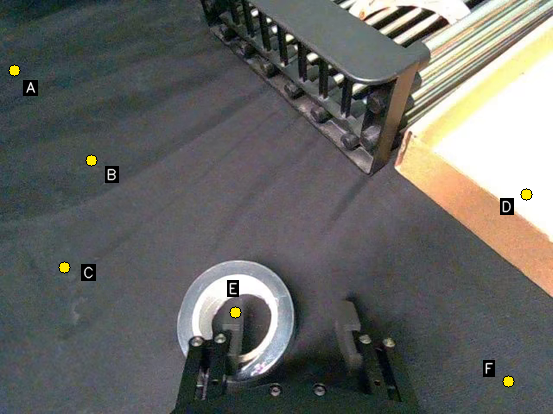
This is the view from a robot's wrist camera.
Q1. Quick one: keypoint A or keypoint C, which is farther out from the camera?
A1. keypoint A

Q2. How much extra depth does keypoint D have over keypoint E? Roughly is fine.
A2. 0.03 m.

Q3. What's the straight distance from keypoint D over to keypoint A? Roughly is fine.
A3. Roughly 0.44 m.

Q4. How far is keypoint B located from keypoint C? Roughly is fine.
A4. About 0.09 m apart.

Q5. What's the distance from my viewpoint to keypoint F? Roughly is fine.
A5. Estimated at 0.16 m.

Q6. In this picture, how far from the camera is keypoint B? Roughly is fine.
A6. It's 0.26 m away.

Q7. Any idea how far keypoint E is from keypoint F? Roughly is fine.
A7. I get 0.14 m.

